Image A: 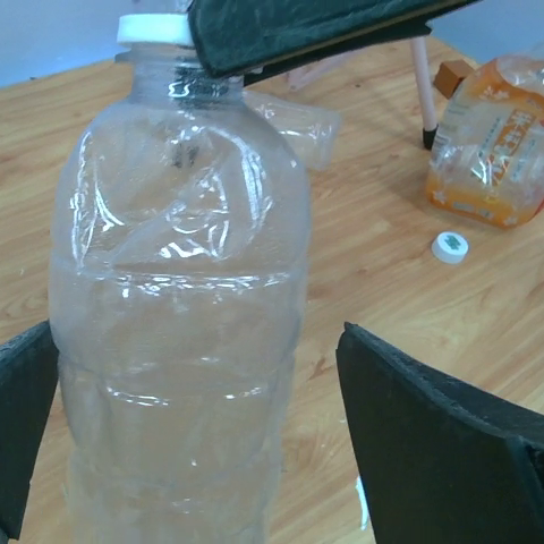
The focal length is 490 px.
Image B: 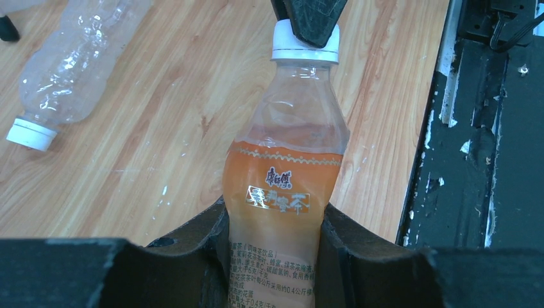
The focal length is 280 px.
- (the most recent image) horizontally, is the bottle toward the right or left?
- left
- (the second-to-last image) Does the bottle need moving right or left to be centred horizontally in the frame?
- left
